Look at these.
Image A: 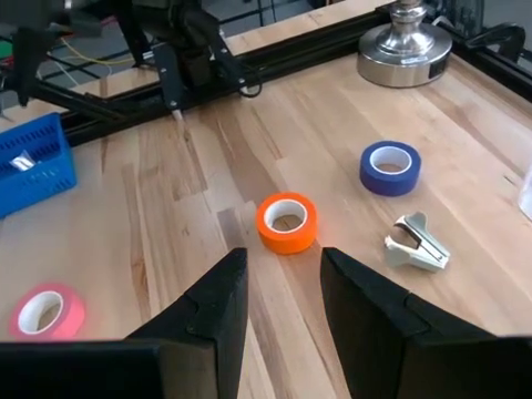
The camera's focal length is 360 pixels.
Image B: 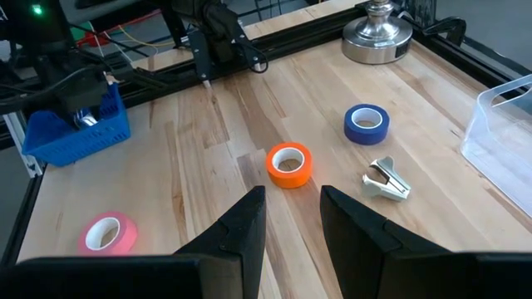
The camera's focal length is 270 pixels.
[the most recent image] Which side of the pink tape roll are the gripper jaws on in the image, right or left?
right
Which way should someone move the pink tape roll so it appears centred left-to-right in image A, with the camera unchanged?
right
